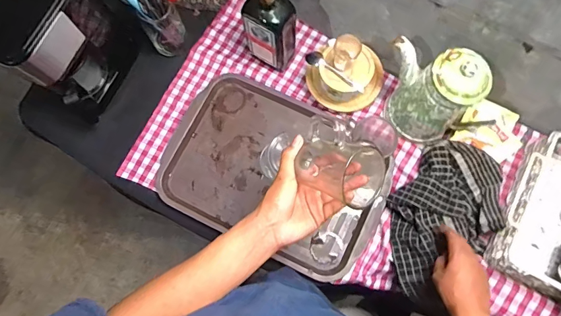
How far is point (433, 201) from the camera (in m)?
0.68
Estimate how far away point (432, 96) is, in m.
0.65
